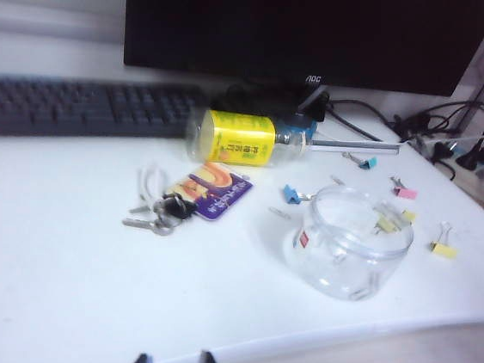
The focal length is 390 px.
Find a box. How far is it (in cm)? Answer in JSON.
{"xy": [352, 246], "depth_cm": 34.7}
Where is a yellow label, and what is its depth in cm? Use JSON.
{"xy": [243, 137], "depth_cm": 48.8}
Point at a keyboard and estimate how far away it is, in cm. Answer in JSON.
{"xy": [54, 107], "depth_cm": 49.2}
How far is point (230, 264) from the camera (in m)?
0.384
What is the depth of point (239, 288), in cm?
36.2
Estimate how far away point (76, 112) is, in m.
0.495
